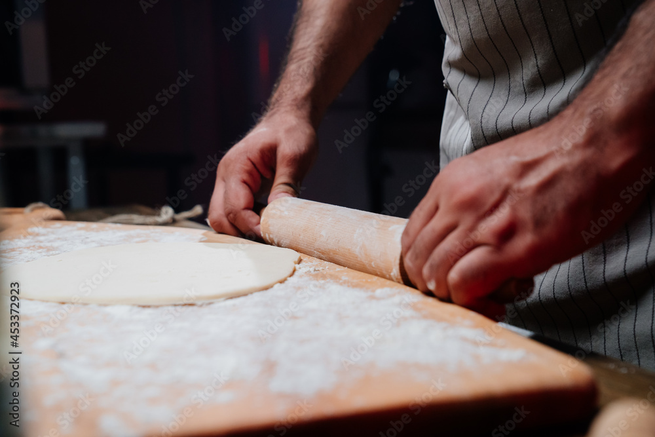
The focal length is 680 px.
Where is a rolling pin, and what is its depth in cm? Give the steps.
Location: (350, 240)
Endpoints: (260, 213), (523, 293)
Apparent size = sqrt((523 - 260)^2 + (293 - 213)^2) = 275 px
Physical size: about 27.0 cm
Distance from the camera = focal length * physical size / apparent size = 680 * 27.0 / 275 = 66.8 cm
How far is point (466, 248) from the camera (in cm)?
52.5
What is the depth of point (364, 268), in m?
0.64
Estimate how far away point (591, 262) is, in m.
0.64
